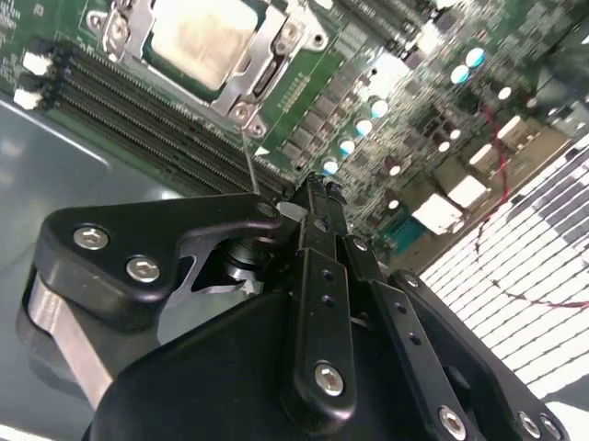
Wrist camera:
Q1. Roughly how far is the thin lever rod near 254,182 from the cpu cover near 274,48 in the actual scene?
A) 10.4 cm
B) 7.4 cm
A1. B

Q2. Roughly how far is the spot at pixel 146,295 from the motherboard near 386,120 in the actual scene?
A) 16.7 cm
B) 29.3 cm
A2. A

Q3. Roughly how far is the spot at pixel 510,409 from the spot at pixel 199,247 in the actual scene?
A) 21.3 cm
B) 35.0 cm
C) 13.0 cm
D) 7.9 cm
A3. D

